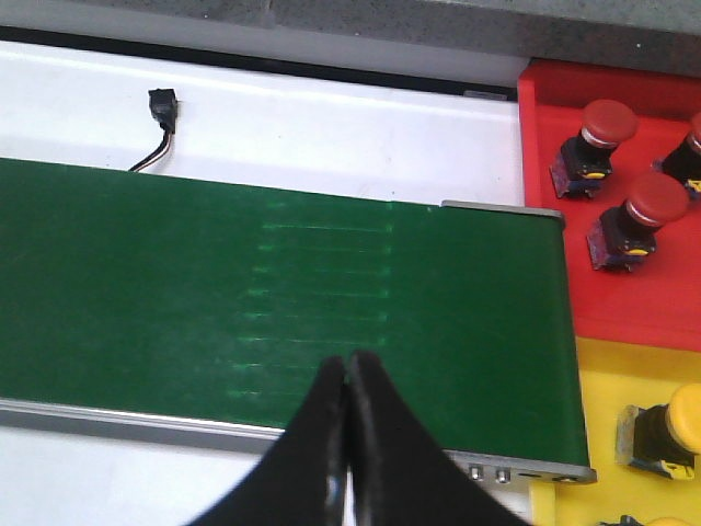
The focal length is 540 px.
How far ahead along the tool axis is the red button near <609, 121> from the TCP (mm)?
Approximately 282 millimeters.
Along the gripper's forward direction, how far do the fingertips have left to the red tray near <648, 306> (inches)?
The red tray near <648, 306>: 9.9 inches.
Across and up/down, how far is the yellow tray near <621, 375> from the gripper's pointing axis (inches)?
It's 6.9 inches right and 5.2 inches down in the gripper's frame.
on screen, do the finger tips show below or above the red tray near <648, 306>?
In the picture, the finger tips are below the red tray near <648, 306>.
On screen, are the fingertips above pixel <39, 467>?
Yes.
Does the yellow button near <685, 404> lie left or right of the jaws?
Right!
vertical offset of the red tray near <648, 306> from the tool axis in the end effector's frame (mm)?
The gripper's vertical error to the red tray near <648, 306>, expressed in its own frame, is 101 millimeters down.
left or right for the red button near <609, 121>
Pretty sure it's right.
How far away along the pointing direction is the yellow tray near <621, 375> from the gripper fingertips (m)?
0.210 meters ahead.
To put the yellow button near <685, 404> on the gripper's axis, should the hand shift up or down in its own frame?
The gripper should go down.
